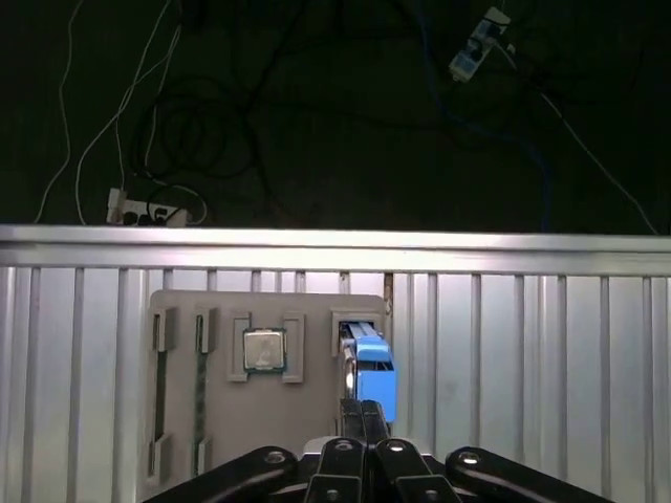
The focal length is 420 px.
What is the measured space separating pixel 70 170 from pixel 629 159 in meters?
1.672

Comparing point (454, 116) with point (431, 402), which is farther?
point (454, 116)

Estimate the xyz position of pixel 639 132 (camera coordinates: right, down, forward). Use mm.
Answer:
(917, -376, 1239)

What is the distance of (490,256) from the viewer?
379 millimetres

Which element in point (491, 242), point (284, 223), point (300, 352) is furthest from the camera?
point (284, 223)

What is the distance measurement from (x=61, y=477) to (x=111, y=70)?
4.043 ft

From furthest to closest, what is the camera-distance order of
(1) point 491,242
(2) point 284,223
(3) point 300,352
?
(2) point 284,223 > (1) point 491,242 > (3) point 300,352

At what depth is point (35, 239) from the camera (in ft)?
1.216

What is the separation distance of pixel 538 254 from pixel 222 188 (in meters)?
0.999

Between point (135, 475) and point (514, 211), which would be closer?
point (135, 475)

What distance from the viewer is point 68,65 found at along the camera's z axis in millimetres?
1238

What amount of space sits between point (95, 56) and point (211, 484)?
1.492 m

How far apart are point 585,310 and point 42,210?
4.546ft

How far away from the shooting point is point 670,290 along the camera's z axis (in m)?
0.379

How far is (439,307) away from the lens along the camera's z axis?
37.5 centimetres

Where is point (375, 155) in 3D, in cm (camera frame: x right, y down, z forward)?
(11.8, -29.8, 121.8)

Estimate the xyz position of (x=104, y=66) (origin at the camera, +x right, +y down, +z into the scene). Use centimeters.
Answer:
(-69.7, -57.5, 123.6)

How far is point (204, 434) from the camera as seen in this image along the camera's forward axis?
1.165ft

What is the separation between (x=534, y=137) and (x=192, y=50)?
3.460ft

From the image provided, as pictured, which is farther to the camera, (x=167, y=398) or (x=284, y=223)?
(x=284, y=223)

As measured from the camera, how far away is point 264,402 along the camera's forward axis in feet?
1.187

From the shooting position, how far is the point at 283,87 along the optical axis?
4.009ft

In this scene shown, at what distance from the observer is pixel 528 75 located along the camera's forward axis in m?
1.233
